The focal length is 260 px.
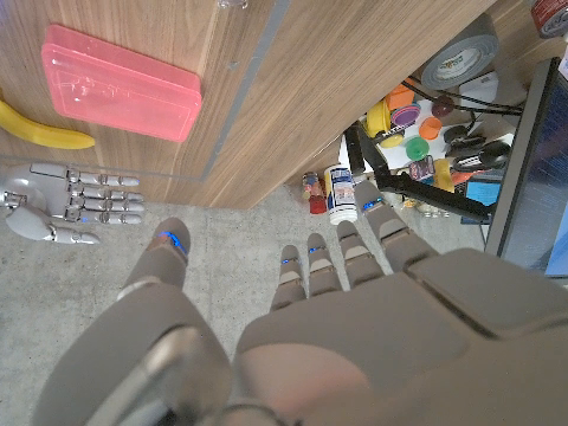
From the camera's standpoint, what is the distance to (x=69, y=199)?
0.404 metres

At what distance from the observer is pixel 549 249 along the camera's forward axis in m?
0.651

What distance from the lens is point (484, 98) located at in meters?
0.767

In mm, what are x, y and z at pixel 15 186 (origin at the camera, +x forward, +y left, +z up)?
(370, 412, 38)

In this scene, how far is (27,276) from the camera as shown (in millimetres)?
675

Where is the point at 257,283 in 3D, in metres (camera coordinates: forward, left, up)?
(1.029, 0.110, -0.260)

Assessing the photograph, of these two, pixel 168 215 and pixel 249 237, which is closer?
pixel 168 215

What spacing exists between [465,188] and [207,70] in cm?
149.9

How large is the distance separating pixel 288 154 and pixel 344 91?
0.751 feet

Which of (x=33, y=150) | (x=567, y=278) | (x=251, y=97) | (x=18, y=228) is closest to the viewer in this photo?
(x=18, y=228)

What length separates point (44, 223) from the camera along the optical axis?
14.54 inches

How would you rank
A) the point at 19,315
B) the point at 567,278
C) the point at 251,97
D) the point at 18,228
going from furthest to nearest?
the point at 567,278
the point at 19,315
the point at 251,97
the point at 18,228

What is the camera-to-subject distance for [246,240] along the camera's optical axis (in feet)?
3.462

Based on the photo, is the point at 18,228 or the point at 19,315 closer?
the point at 18,228

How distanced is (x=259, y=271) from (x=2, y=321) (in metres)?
0.776

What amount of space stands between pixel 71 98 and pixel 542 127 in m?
0.754

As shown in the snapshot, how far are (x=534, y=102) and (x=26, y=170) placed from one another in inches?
32.97

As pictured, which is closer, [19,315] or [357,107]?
[357,107]

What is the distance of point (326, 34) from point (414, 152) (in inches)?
27.14

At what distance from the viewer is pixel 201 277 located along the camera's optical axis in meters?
0.923

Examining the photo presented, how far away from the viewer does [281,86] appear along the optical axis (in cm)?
47.8

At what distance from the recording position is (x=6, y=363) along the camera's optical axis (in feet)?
1.984

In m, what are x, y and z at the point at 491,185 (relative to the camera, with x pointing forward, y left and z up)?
(1.508, -1.093, 0.131)
